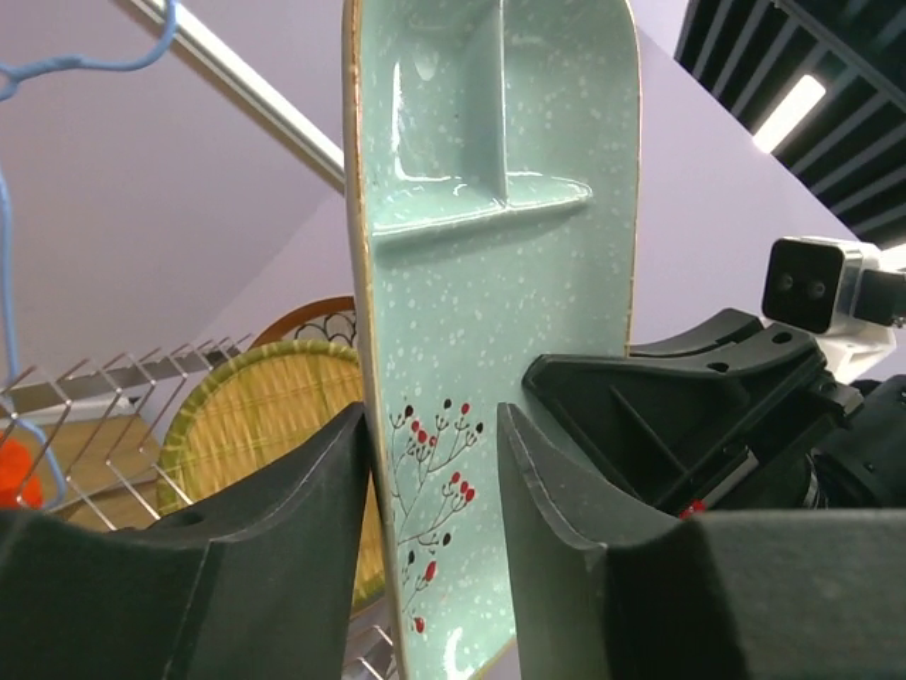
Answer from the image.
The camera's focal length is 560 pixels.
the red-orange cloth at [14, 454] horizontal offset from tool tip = 25.0 cm to the left
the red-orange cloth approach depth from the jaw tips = 7.5 cm
